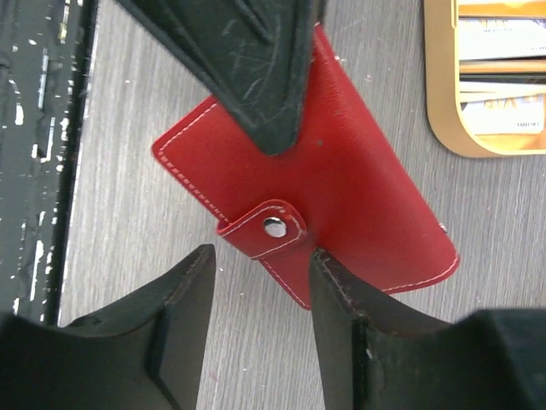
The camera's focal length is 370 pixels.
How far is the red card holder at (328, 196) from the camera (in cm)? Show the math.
Physical span ≈ 7.0 cm
Opposite edges: (236, 247), (389, 147)
Span in the image = sqrt((389 - 236)^2 + (247 - 147)^2) = 183 px
Depth = focal length * physical span / span in the image = 370 * 7.0 / 183 = 14.2 cm
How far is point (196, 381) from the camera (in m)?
0.115
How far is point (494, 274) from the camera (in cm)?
29.1
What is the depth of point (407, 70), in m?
0.276
